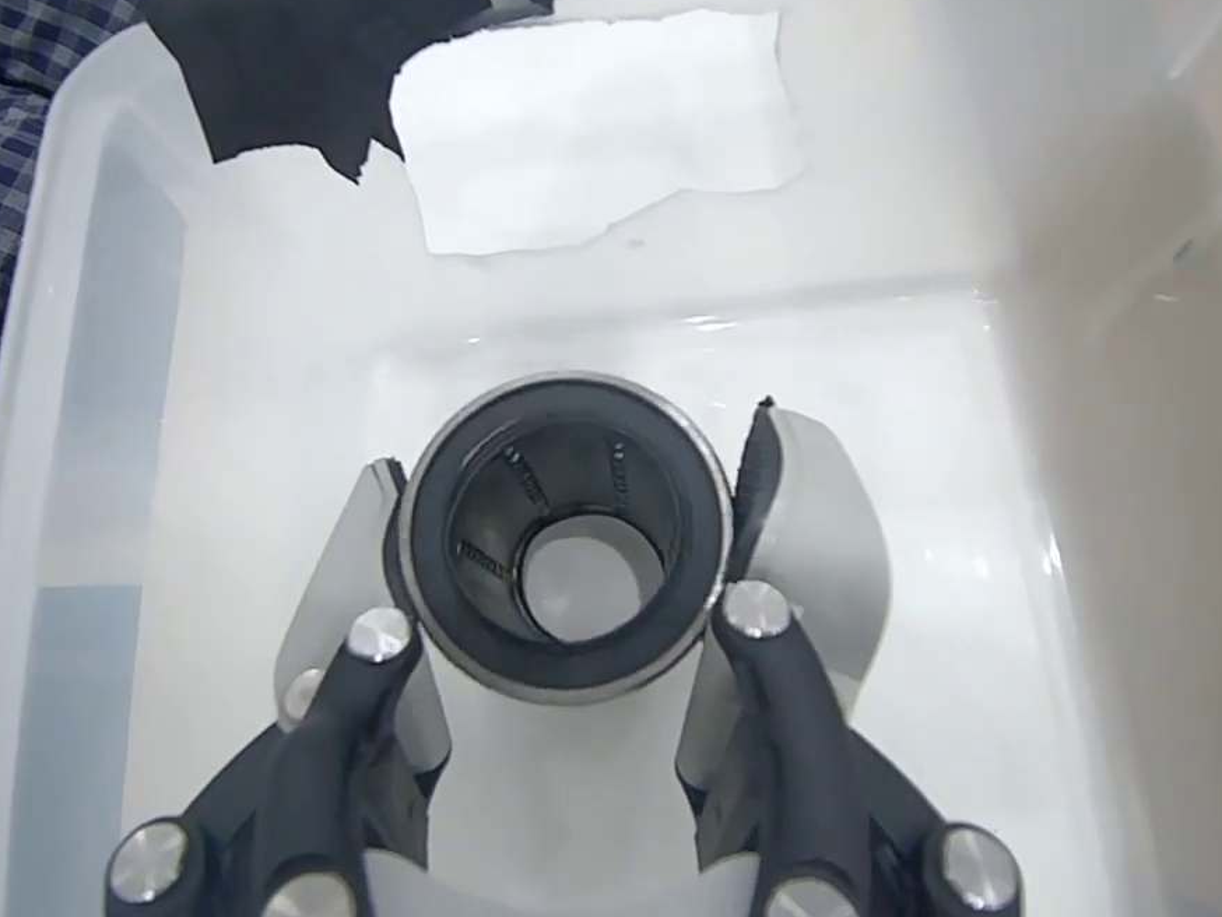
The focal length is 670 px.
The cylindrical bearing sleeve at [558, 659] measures 0.05 meters across.
